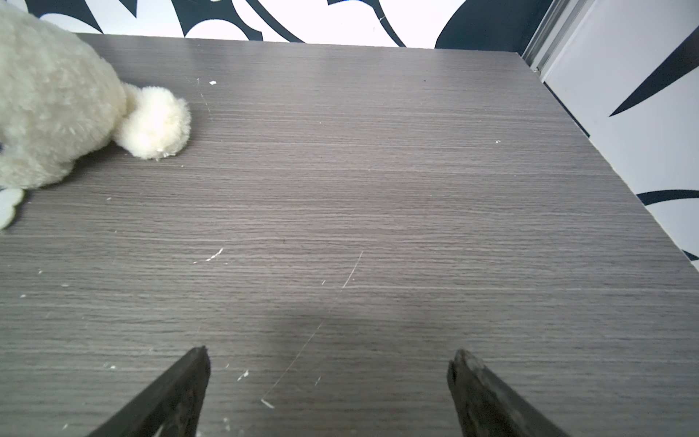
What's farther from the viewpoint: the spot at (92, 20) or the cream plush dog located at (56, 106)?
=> The spot at (92, 20)
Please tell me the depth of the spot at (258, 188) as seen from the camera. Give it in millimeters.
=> 197 millimeters
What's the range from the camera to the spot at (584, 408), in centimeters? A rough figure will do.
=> 12 centimeters
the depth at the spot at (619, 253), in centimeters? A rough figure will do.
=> 18 centimeters
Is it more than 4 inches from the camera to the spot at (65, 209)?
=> Yes
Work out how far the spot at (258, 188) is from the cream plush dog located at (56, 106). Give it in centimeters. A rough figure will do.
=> 12 centimeters
